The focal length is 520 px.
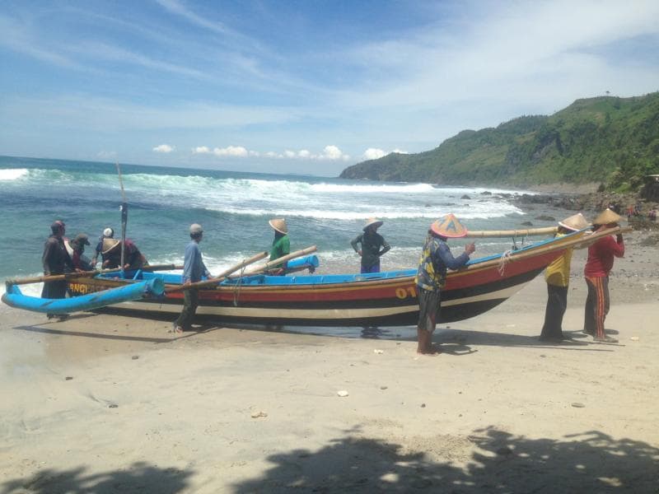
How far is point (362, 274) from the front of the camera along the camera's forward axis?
813 cm

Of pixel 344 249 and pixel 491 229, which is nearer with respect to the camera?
pixel 344 249

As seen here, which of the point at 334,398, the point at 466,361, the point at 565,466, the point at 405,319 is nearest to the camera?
the point at 565,466

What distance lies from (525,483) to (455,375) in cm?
242

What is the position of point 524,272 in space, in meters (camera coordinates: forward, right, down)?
(6.82, 2.58, 0.33)

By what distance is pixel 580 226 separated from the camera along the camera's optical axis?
23.4ft

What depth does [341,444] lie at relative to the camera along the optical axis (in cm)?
413

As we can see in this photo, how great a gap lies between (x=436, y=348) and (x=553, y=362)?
4.93 feet

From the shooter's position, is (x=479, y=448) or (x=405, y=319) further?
(x=405, y=319)

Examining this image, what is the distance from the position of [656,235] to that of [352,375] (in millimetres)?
20328

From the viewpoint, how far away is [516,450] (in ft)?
12.6

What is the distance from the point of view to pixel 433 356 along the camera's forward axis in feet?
21.6

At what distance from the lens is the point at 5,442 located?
447 centimetres

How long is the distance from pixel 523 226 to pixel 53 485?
28998 mm

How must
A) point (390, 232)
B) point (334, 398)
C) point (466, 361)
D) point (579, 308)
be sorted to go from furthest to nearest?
1. point (390, 232)
2. point (579, 308)
3. point (466, 361)
4. point (334, 398)

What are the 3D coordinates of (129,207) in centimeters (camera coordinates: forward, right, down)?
(3131, -1214, -243)

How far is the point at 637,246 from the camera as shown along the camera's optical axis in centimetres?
1928

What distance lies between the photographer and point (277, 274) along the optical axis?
32.0 feet

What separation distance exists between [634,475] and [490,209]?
42.8 m

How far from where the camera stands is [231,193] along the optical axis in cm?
4909

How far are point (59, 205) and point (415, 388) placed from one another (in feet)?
96.0

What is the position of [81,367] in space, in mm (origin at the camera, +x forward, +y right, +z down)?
(6723, -3240, 1574)

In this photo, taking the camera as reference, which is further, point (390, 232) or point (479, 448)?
point (390, 232)
